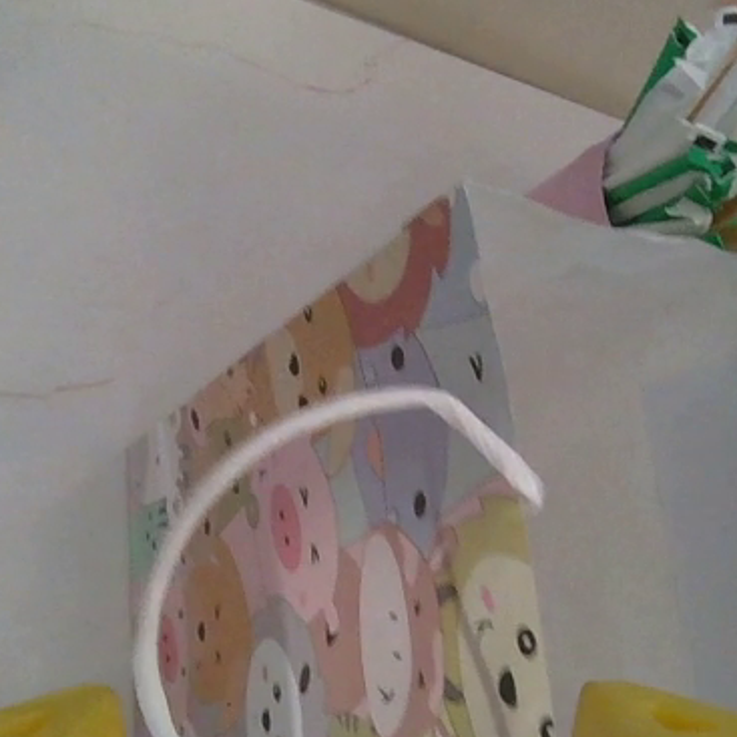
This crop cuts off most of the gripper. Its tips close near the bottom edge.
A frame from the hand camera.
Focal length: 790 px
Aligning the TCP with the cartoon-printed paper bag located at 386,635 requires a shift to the right.
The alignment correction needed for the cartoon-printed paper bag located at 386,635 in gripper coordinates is 1.0 cm to the right and 5.7 cm down.
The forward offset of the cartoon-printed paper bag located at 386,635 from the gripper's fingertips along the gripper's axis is 8.3 cm.
